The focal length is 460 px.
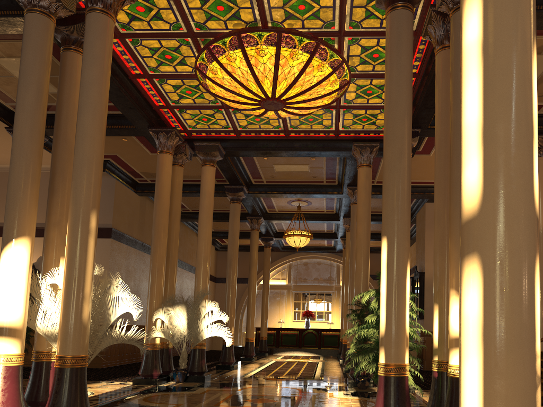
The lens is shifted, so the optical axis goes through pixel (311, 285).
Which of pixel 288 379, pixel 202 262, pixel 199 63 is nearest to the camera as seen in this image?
pixel 199 63

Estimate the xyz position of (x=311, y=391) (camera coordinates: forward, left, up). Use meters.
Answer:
(9.75, -0.11, -2.24)

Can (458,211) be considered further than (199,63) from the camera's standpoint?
No

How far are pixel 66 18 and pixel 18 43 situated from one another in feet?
6.92

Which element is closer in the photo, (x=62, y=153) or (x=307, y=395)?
(x=62, y=153)

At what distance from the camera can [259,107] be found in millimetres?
9045

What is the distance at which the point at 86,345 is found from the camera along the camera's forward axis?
571 cm

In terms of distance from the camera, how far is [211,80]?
8561 millimetres

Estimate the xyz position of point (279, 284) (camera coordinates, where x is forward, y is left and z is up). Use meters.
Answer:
(27.45, 1.67, 0.04)

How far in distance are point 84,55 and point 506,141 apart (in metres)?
5.90

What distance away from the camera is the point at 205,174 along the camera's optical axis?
37.8 feet

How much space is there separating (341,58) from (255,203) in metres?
9.46

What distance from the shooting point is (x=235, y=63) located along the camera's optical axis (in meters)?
7.97

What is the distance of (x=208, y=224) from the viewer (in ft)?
37.5

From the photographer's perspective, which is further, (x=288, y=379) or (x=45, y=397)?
(x=288, y=379)

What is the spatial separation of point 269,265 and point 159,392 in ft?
47.0

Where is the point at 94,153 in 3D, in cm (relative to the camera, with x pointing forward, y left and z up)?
(584, 273, 167)

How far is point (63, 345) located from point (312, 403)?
13.8 feet

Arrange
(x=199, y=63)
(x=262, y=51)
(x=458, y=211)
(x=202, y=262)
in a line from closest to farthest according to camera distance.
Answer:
(x=458, y=211), (x=262, y=51), (x=199, y=63), (x=202, y=262)

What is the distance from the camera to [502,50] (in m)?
2.13

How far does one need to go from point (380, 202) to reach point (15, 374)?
46.3 feet

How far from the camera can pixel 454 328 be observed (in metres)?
5.44

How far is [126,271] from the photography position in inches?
611
